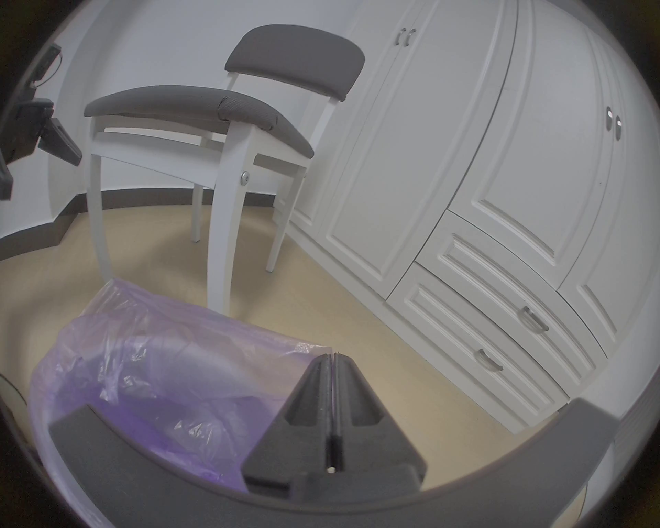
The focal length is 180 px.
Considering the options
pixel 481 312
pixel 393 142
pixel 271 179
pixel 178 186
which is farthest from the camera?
pixel 271 179

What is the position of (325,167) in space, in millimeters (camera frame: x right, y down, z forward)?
(-22, -409, 699)

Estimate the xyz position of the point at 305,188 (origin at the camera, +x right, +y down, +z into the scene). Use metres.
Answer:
(-0.116, -0.355, 0.792)

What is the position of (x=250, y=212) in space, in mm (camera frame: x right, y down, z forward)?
(-486, -318, 1014)

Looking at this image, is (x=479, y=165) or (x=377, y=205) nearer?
(x=479, y=165)

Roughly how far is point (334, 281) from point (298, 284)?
0.177 meters

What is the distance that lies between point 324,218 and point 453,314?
1.960 ft

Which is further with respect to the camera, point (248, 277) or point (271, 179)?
point (271, 179)

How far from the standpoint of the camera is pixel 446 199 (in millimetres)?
439

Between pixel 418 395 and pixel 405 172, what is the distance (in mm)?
678

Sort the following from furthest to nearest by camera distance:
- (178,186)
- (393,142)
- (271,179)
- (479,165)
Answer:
(271,179)
(178,186)
(393,142)
(479,165)

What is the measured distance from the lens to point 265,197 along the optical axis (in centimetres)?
112.2

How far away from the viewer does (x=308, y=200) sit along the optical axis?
0.789 meters

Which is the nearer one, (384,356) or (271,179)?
(384,356)

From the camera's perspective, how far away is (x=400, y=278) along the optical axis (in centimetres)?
57.1

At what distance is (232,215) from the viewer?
0.166 metres

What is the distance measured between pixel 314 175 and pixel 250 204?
0.564 m

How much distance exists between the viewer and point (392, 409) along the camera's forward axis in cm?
36.2

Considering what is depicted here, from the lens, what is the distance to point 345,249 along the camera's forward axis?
0.701 meters

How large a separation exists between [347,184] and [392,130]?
0.253 m

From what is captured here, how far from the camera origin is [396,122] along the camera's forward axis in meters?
0.480

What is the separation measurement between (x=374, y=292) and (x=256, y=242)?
548 mm

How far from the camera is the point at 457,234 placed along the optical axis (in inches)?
17.05
